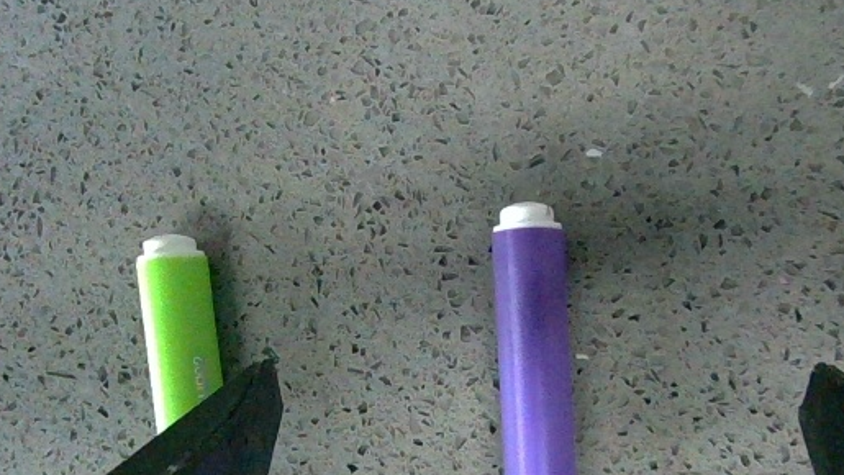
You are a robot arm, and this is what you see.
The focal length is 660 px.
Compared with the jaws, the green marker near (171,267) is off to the left.
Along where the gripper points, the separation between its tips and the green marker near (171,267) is 51 mm.
